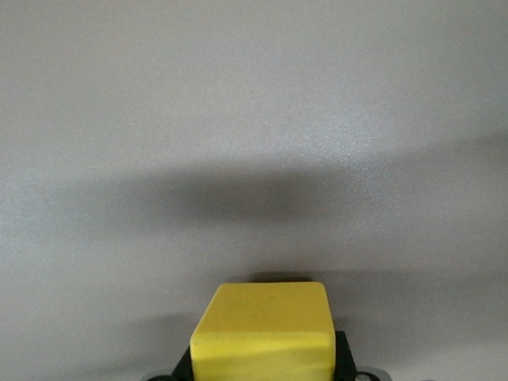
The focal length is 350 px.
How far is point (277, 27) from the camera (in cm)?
16.3
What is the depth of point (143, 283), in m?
0.174
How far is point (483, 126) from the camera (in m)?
0.167
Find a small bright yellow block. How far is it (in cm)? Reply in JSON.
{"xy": [264, 341], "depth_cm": 12.1}
